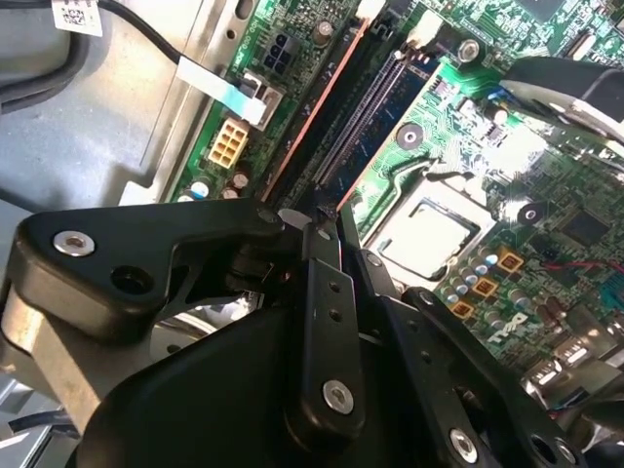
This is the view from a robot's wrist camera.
Tell me the distance from the viewpoint to the point at (583, 300).
21.6 centimeters
Which is at less depth: the point at (501, 73) or the point at (464, 314)?
The point at (501, 73)
Which sits in front relative to the camera, the point at (126, 98) or the point at (379, 281)?
The point at (379, 281)
From where the camera stands, is the point at (535, 48) or the point at (412, 383) closer?
The point at (412, 383)
how far apart the point at (501, 73) and the point at (379, 281)
10.6 centimeters
Estimate the true distance between the point at (412, 383) and the point at (126, 98).
17.3 centimeters
